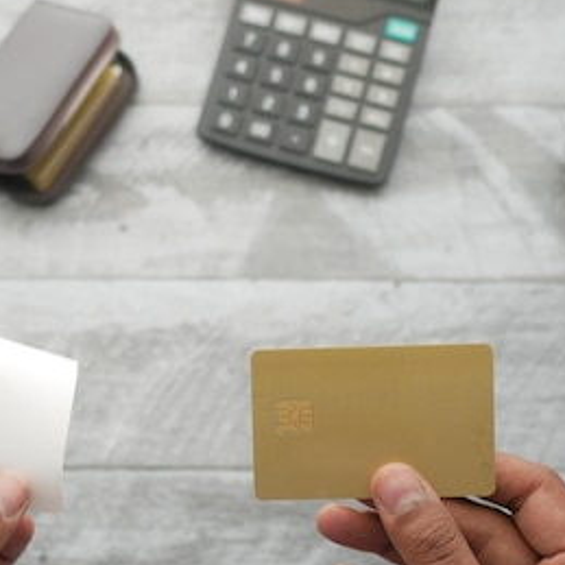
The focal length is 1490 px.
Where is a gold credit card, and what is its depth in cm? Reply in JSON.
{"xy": [371, 419], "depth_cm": 53.4}
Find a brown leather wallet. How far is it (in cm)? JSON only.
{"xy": [40, 103], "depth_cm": 64.8}
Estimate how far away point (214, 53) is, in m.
0.701
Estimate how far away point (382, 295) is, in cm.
67.4
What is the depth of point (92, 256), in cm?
67.7
